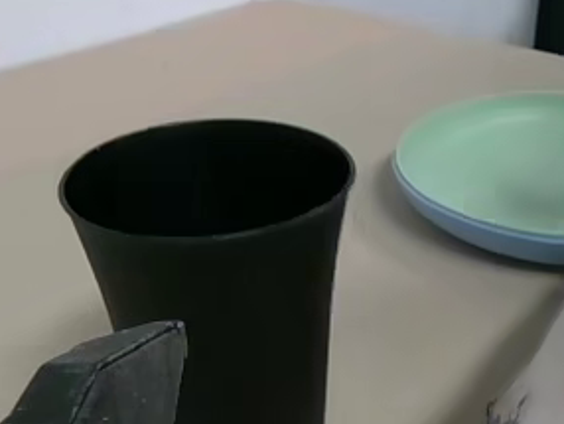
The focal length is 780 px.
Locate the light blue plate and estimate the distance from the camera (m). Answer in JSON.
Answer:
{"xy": [525, 237], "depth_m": 0.375}

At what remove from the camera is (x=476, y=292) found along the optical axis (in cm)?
36.6

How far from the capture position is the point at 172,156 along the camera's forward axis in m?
0.263

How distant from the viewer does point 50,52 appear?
0.756 metres

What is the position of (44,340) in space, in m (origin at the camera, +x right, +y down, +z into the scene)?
(-0.102, 0.056, 0.349)

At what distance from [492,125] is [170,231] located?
0.315 meters

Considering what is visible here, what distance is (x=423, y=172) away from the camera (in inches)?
17.68

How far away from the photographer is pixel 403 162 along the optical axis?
1.465ft

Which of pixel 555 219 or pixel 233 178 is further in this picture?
pixel 555 219

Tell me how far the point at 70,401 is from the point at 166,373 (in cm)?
2.8

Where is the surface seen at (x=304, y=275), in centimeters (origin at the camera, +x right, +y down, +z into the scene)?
(0.7, 1.7, 21.3)

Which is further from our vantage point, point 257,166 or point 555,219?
point 555,219

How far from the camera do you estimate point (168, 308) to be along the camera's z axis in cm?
20.6

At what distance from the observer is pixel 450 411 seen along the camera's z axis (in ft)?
0.987

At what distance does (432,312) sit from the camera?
35.4 centimetres

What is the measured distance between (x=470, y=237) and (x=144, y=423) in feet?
1.063

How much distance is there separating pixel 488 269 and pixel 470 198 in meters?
0.056
